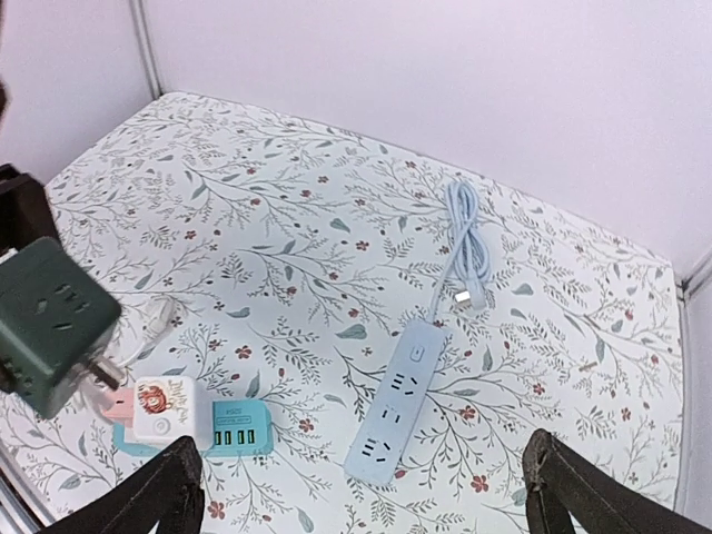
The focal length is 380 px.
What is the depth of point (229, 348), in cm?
39.0
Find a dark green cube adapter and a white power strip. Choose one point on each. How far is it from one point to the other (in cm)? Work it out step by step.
Dark green cube adapter: pixel (58, 316), depth ≈ 12.1 cm
White power strip: pixel (376, 450), depth ≈ 30.9 cm
Gap across the image ≈ 19.9 cm
Depth gap = 30.9 − 12.1 = 18.8 cm
Distance = √(gap across the image² + depth gap²) = √(19.9² + 18.8²) = 27.4 cm
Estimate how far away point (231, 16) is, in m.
0.56
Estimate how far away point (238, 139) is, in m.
0.63
